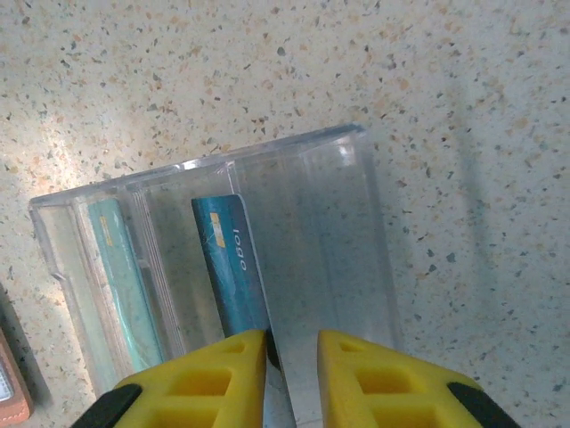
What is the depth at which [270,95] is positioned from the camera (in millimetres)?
140

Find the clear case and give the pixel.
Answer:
[334,232]

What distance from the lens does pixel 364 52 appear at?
136mm

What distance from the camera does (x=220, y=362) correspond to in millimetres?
72

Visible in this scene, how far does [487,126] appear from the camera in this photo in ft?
0.453

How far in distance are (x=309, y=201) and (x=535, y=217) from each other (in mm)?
94

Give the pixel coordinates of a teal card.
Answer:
[126, 276]

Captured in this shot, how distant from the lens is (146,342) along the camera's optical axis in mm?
118

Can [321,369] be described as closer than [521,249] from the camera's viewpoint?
Yes

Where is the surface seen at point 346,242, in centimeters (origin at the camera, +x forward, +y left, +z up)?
(14.7, -2.6, -1.0)

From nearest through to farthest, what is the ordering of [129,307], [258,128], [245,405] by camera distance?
[245,405] → [129,307] → [258,128]

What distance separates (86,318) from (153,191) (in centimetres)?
6.9

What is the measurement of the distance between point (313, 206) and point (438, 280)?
6.2cm

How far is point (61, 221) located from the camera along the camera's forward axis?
0.498 feet

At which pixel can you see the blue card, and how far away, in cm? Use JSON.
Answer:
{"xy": [233, 267], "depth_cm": 10.2}

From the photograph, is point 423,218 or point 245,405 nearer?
point 245,405

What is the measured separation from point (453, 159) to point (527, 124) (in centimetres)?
3.1

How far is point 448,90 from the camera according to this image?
13.7 centimetres

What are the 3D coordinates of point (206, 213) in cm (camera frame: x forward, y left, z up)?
(11.0, 2.5, 0.1)

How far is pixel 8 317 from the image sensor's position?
16.0cm
